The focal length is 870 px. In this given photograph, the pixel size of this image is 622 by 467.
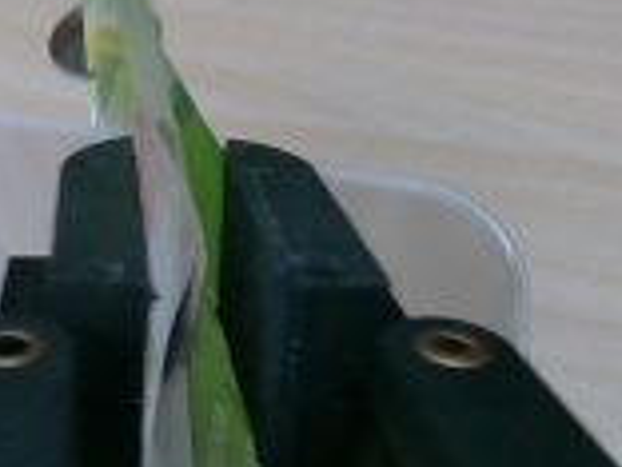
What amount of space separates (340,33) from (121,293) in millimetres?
306

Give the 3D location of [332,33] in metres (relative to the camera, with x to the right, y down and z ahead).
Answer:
(0.008, -0.082, 0.364)

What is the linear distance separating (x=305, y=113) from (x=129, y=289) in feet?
0.895

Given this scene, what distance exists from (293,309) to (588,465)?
24 mm

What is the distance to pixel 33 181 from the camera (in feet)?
0.770

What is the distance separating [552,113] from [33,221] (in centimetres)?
19.4

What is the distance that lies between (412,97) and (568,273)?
3.40 inches

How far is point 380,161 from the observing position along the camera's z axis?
32.9 cm

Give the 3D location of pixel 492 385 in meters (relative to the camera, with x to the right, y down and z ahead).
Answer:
(0.013, 0.011, 0.070)

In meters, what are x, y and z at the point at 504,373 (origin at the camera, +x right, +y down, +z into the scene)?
(0.014, 0.010, 0.072)

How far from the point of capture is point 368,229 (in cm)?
21.9

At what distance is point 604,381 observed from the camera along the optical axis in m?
0.286

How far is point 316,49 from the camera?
0.359 metres

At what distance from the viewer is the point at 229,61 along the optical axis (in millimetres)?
355

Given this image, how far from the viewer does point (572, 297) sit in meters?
0.301

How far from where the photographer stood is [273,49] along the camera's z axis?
1.177 ft

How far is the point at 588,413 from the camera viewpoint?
0.919 ft
